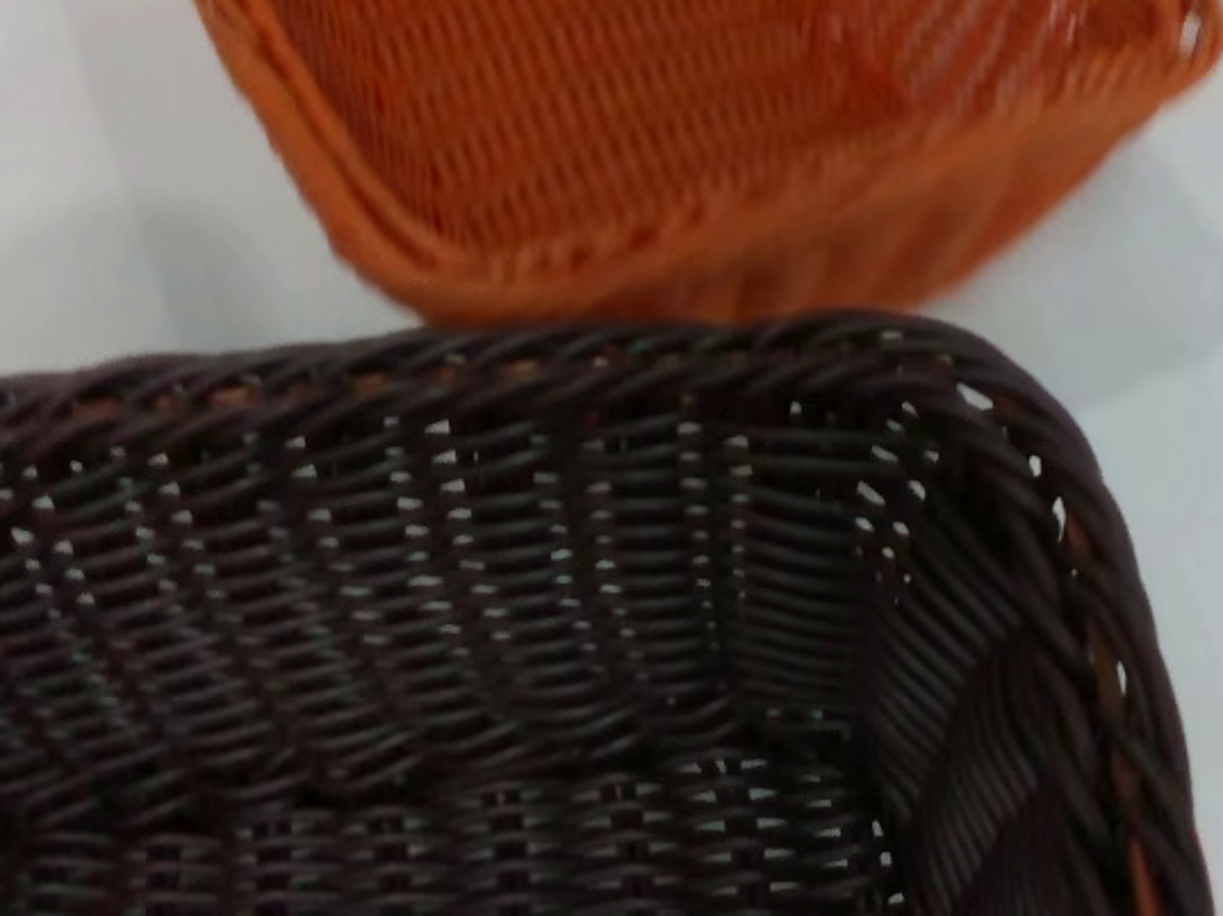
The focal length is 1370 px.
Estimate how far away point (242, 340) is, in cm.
35.0
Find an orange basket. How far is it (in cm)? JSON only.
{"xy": [725, 71], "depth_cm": 39.8}
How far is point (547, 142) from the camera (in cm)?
37.8
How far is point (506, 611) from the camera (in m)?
0.262
